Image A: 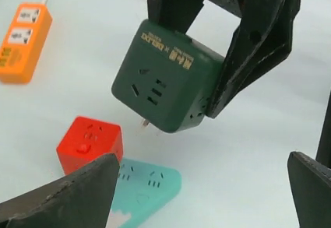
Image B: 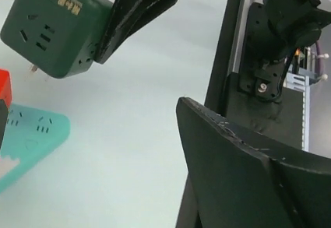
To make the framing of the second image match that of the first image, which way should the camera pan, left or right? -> left
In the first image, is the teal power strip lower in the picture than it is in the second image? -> yes
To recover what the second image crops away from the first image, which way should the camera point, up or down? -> up
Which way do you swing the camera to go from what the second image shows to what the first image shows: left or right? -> left
